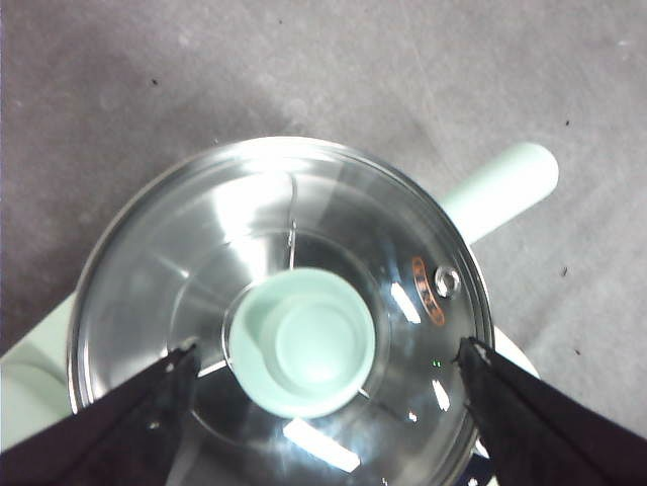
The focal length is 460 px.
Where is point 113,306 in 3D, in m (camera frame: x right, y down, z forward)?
(-0.081, 0.023, 0.172)

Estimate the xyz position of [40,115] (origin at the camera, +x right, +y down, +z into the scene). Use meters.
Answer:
(-0.190, -0.084, 0.303)

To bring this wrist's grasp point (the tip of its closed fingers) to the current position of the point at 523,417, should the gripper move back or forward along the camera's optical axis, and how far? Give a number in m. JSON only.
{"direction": "back", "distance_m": 0.035}

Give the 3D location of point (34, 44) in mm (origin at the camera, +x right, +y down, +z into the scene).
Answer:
(-199, -134, 309)

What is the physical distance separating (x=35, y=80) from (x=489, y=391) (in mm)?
339

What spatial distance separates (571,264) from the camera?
0.36 m

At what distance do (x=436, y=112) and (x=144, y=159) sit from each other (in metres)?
0.22

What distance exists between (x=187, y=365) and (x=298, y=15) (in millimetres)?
313

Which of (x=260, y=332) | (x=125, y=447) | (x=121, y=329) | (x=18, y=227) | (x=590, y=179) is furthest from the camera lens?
(x=590, y=179)

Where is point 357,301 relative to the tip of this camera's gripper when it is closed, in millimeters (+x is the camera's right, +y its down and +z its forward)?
(7, -12, 20)

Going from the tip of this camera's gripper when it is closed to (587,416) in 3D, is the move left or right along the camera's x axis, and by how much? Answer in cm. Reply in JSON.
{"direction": "right", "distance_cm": 4.4}

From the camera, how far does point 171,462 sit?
10.6cm

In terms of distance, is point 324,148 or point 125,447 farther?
point 324,148

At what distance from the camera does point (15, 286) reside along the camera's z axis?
0.28m

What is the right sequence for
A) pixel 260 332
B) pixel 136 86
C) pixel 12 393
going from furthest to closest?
pixel 136 86 > pixel 12 393 > pixel 260 332

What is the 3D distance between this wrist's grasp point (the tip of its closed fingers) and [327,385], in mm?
14

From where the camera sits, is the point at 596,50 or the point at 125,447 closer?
the point at 125,447

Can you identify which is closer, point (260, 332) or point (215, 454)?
point (260, 332)

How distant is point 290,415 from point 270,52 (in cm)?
27.8

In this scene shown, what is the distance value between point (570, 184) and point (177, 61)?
0.32 m

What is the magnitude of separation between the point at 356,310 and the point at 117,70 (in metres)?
0.27

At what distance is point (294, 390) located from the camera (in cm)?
13.3

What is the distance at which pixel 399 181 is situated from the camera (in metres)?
0.19

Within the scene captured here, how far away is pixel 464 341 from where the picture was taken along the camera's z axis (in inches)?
4.61

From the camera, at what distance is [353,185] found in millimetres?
195

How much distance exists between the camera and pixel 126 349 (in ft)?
0.58

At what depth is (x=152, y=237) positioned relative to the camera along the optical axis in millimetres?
181
